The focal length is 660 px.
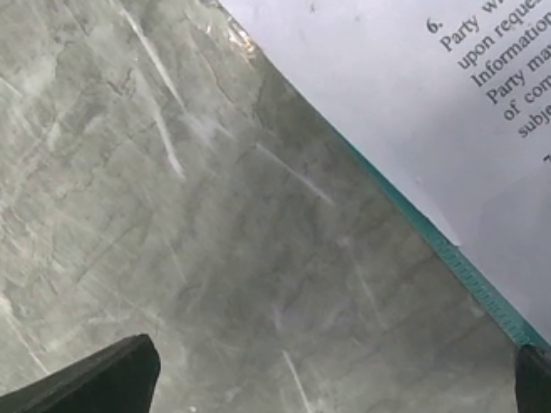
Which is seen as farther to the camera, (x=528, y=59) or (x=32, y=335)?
(x=32, y=335)

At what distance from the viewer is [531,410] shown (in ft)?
0.428

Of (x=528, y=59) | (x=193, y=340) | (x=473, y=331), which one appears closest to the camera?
(x=528, y=59)

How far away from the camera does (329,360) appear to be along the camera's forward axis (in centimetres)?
15.7

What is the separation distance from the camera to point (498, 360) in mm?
144

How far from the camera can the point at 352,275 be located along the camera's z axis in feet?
0.482

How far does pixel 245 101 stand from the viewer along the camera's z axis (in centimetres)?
13.9

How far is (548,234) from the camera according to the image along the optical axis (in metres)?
0.130

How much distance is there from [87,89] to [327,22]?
0.054 m

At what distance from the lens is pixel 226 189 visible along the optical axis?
14.8cm

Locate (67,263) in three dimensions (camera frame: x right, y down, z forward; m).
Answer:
(-0.051, 0.014, 0.168)

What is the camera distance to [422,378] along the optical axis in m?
0.152

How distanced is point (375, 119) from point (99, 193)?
0.067 m

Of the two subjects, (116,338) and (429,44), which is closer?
(429,44)

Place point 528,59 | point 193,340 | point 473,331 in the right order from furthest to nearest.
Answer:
1. point 193,340
2. point 473,331
3. point 528,59

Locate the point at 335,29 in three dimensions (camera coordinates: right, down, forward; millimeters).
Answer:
(12, -33, 128)

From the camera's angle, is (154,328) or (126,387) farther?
(154,328)

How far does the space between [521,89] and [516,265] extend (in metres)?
0.037

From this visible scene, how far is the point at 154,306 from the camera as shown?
6.53 inches

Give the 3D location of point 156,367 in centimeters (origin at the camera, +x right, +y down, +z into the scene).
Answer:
(-3.0, 4.1, 16.9)

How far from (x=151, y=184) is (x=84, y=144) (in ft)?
0.056

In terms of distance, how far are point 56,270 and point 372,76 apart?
9.3 cm

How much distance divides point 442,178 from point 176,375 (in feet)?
0.289
